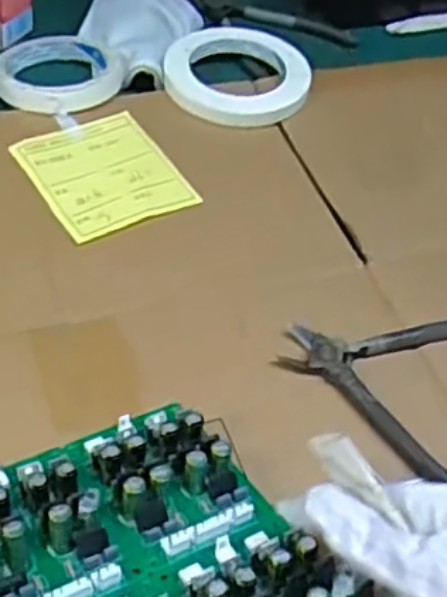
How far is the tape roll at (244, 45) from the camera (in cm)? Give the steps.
Endpoints: (162, 65), (311, 84)
Real size ≈ 11.9 cm
Apparent size = sqrt((311 - 162)^2 + (84 - 65)^2) = 150 px
Focal length ≈ 830 px
Distance = focal length * real size / apparent size = 830 * 11.9 / 150 = 65.8 cm
